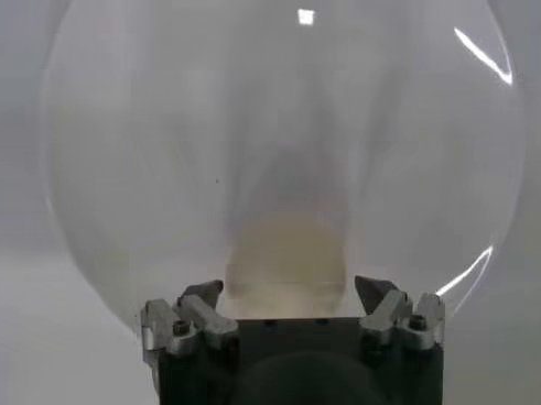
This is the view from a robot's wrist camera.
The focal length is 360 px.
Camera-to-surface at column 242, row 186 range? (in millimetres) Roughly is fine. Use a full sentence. Along the camera's viewing axis, the surface at column 242, row 186 is 254mm out.
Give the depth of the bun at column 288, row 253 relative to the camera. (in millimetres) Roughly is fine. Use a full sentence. Looking through the camera, the bun at column 288, row 253 is about 259mm away.
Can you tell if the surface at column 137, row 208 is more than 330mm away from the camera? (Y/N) N
